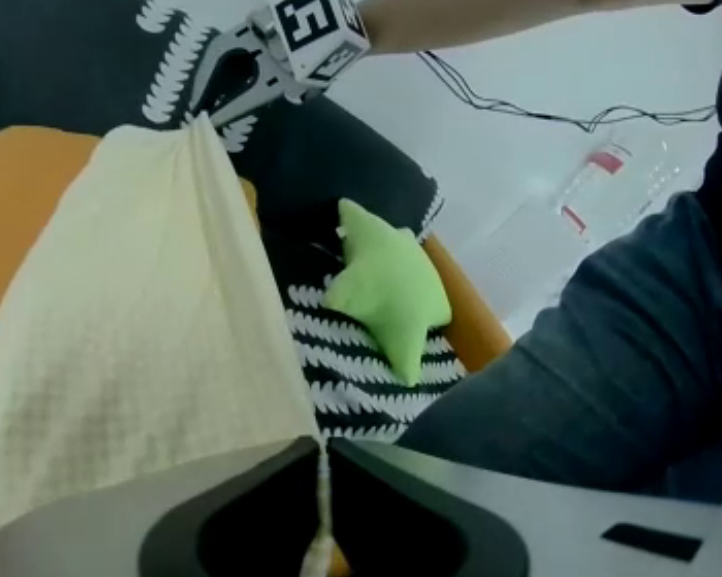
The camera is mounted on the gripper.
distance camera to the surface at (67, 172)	241 mm
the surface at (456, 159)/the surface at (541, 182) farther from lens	the surface at (541, 182)
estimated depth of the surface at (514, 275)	1041 mm
